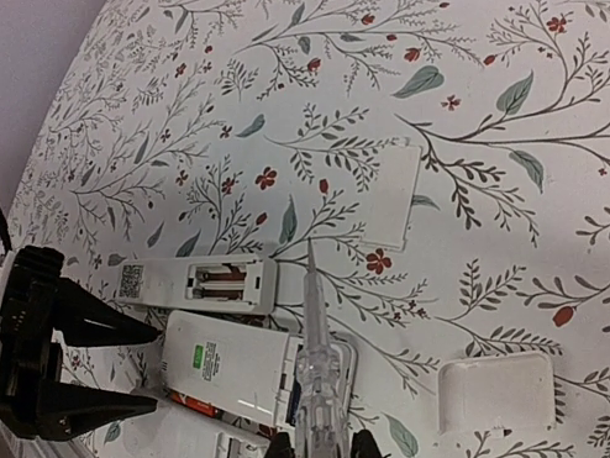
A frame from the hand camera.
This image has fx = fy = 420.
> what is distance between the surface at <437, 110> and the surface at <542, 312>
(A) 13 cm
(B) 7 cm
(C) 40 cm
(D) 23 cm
A
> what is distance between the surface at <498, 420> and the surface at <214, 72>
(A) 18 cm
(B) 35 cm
B
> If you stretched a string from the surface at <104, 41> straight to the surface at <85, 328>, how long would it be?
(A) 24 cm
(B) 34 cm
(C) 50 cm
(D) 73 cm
C
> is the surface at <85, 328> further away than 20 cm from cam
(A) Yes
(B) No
A
